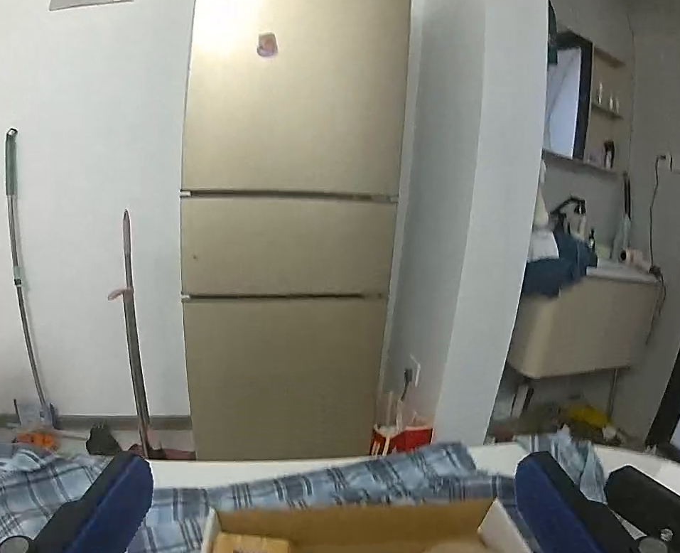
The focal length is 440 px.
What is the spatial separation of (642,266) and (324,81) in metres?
1.555

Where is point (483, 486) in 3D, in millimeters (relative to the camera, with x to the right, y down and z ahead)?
(141, 200, 373)

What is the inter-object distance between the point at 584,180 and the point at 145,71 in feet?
6.168

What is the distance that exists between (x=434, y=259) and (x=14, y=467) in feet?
4.358

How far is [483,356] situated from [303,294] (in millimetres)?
669

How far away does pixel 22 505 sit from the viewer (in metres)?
0.259

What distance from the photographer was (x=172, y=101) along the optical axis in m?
1.330

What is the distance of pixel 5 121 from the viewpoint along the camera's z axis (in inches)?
45.81

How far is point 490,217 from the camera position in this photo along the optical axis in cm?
124.3

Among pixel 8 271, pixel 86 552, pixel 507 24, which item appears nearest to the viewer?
pixel 86 552

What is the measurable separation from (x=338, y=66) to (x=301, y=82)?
0.097 meters

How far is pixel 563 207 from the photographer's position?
1674 mm

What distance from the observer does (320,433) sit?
118.7 centimetres

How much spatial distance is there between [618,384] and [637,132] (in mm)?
1313

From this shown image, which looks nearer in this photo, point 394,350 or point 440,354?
point 440,354

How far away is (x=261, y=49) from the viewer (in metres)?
0.904

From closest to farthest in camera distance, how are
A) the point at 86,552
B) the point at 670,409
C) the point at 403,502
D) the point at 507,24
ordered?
the point at 86,552, the point at 403,502, the point at 507,24, the point at 670,409

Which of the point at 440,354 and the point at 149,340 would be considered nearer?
the point at 440,354

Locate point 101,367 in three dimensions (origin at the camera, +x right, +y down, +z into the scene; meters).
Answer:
(-0.920, 0.331, 1.481)

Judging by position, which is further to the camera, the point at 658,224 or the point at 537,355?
the point at 658,224

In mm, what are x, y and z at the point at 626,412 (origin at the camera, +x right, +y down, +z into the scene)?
(1475, 650, 1808)

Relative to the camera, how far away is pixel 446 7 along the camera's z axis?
4.281 ft

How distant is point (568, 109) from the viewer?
1.750 m
